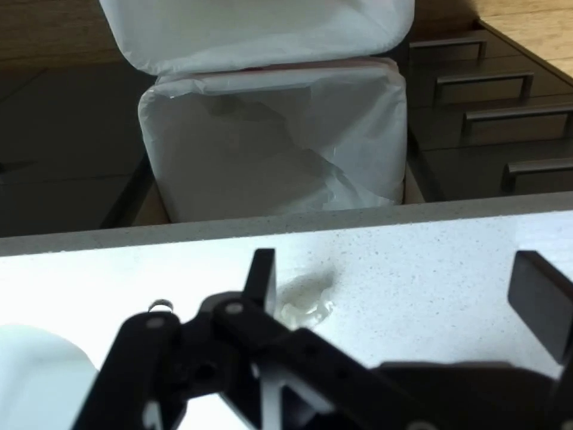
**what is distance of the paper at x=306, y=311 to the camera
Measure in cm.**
Close to 53.0 centimeters.

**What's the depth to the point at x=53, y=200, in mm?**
Maybe 603 millimeters.

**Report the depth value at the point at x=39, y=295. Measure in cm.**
52.6 centimeters, roughly.

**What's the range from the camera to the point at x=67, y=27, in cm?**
Roughly 120.5 centimeters from the viewpoint.

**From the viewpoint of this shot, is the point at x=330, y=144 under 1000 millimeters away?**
Yes.

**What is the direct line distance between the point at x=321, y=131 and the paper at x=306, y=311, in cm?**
About 31.4 centimeters, straight-line.

